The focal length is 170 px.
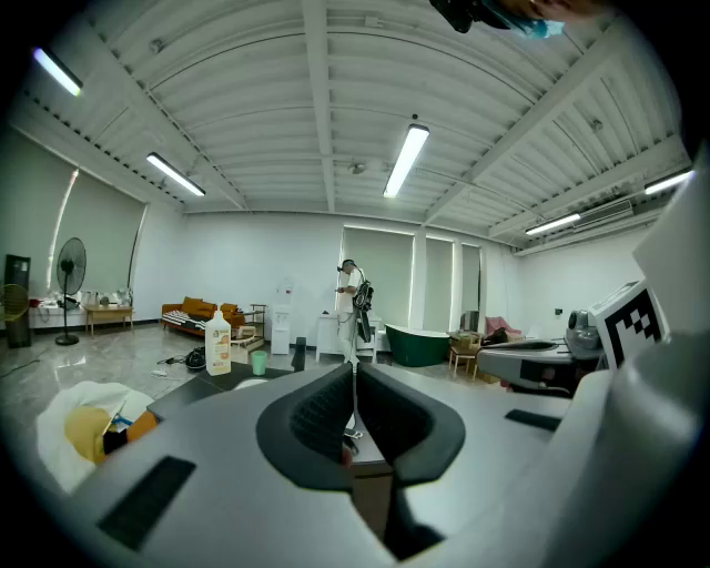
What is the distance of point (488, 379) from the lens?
202.8 cm

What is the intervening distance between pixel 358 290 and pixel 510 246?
5.133 m

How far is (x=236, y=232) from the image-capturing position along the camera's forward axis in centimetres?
331.7

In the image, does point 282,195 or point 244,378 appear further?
point 282,195

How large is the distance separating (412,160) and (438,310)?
3.196 m

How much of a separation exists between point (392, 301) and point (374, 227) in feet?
5.558

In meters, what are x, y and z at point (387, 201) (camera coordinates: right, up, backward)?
(0.676, 1.675, -3.219)

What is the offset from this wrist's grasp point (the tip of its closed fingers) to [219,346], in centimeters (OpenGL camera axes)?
(-57.9, -21.6, -46.4)

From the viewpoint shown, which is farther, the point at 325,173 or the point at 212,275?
the point at 212,275

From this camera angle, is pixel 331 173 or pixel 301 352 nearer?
pixel 301 352

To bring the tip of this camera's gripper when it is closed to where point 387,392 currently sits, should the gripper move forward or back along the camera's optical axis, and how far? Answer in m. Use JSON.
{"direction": "back", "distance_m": 0.034}

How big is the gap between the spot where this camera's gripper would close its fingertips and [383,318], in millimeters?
3596

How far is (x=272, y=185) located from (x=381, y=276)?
290.2 centimetres

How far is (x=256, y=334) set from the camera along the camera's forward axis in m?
3.102

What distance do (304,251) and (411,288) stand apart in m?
2.490

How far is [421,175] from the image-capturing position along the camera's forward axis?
7.672 feet

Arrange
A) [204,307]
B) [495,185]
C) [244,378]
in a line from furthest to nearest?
[204,307], [495,185], [244,378]

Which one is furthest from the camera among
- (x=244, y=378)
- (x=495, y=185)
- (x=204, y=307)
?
(x=204, y=307)

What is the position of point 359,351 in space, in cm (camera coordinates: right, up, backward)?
(9.6, -122.8, -290.4)

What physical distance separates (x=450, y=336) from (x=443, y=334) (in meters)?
0.163

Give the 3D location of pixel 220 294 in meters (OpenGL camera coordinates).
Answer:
(-2.972, -0.257, -3.150)

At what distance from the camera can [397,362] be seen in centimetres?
298.3

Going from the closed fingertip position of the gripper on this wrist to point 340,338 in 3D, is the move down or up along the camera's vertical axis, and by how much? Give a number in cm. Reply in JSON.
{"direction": "down", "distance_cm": 86.3}

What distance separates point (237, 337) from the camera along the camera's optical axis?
197.5cm

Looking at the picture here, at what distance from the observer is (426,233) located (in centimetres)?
380.0

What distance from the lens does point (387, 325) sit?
314.4 cm

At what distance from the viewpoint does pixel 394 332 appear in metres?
2.999
